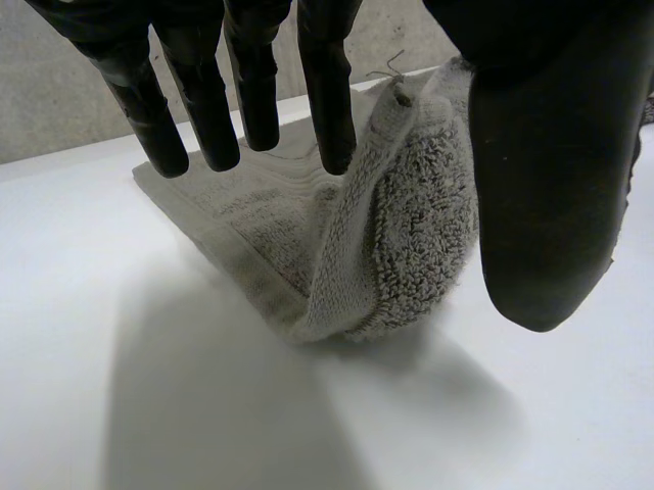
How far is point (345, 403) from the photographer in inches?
5.32

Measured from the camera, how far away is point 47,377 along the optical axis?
0.533ft

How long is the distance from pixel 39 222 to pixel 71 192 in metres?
0.06

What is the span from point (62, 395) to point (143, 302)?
5.3cm

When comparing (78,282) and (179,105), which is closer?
(78,282)

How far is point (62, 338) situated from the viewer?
0.18 m

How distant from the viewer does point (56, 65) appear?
55.6 centimetres

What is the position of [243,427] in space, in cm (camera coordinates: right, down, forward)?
(-2.8, 6.0, 13.4)

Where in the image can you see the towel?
(409, 236)

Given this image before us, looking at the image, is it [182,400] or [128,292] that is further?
[128,292]

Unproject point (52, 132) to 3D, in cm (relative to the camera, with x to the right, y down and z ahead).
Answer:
(-40.5, -17.2, 58.5)

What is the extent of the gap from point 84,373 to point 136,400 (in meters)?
0.03

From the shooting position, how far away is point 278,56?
2.176 feet

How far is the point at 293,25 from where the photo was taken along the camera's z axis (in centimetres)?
65.0

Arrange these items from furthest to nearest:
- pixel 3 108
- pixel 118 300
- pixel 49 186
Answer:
1. pixel 3 108
2. pixel 49 186
3. pixel 118 300

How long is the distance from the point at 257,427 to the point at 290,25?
0.67 m

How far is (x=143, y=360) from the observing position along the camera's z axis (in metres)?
0.16

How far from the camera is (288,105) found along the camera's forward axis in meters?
0.64
